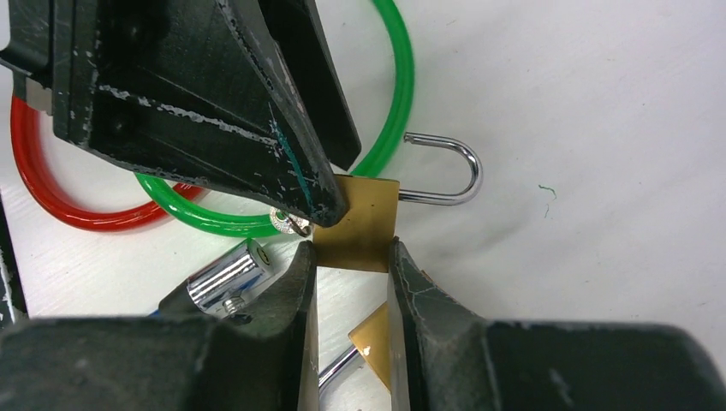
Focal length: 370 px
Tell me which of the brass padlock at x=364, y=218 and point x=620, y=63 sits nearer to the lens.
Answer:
The brass padlock at x=364, y=218.
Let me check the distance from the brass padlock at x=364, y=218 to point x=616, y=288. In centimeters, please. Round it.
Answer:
14 cm.
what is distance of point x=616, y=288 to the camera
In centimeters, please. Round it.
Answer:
18 cm.
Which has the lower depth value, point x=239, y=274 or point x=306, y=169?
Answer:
Point x=306, y=169.
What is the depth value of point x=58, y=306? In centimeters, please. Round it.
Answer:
23 cm.
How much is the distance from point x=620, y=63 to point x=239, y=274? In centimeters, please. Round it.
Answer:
24 cm.
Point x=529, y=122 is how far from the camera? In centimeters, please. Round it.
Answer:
21 cm.
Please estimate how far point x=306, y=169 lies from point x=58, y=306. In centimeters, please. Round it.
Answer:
22 cm.
